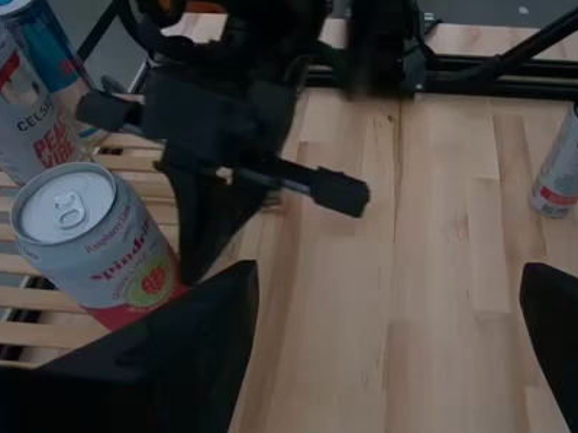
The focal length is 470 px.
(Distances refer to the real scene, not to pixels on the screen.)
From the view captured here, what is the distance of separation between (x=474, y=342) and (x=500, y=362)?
0.032 metres

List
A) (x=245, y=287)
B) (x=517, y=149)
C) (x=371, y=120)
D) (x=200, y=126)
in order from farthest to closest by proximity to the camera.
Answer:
(x=371, y=120) → (x=517, y=149) → (x=200, y=126) → (x=245, y=287)

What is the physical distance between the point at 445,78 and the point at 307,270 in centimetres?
36.9

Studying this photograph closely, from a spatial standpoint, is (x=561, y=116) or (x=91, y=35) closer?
(x=561, y=116)

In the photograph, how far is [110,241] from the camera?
0.263 m

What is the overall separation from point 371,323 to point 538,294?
420 millimetres

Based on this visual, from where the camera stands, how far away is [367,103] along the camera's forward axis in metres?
0.698

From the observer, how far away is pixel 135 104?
286 mm

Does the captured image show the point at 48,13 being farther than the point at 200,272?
Yes

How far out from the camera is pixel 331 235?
0.573 meters

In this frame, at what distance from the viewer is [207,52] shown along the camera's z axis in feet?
0.859

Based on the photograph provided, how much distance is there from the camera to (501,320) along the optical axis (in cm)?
48.3

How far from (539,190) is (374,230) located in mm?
207

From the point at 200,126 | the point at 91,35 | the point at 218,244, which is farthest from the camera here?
the point at 91,35

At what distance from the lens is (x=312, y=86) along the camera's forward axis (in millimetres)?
732

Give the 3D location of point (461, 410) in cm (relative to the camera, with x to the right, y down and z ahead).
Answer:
(16.7, 19.0, 43.9)

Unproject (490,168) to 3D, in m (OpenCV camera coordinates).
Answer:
(0.271, -0.064, 0.600)

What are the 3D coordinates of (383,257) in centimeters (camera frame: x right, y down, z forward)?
(11.2, 4.8, 54.6)

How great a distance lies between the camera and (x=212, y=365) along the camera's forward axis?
0.268 ft

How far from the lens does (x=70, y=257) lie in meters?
0.253

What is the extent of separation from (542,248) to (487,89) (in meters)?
0.277

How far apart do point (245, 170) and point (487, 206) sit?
0.399 meters

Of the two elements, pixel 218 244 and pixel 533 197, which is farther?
pixel 533 197
